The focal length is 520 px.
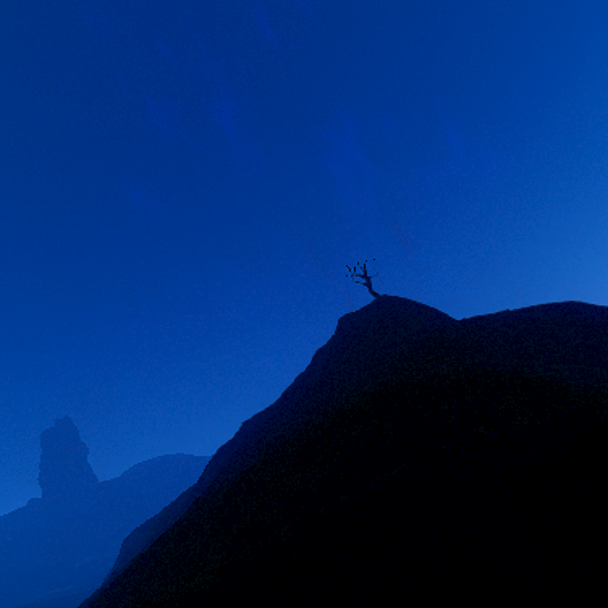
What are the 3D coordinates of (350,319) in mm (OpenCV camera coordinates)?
(3857, 1438, 42078)

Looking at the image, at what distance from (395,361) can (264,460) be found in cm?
971

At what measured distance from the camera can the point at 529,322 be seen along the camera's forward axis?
96.8ft

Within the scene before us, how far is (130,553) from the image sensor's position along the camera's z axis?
206 ft

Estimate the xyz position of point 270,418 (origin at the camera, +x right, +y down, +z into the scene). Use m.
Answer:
(-2.46, 8.93, 39.54)

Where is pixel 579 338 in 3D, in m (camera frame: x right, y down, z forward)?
(15.61, 2.02, 27.71)

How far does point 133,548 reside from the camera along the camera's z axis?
63386 millimetres

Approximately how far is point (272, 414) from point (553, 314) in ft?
71.2

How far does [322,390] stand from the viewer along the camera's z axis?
1383 inches

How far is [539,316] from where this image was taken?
29942 mm

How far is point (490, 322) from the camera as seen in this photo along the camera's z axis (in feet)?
92.7

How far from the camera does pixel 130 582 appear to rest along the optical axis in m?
22.2

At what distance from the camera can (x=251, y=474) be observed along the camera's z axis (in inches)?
660

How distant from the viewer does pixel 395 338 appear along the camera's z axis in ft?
112
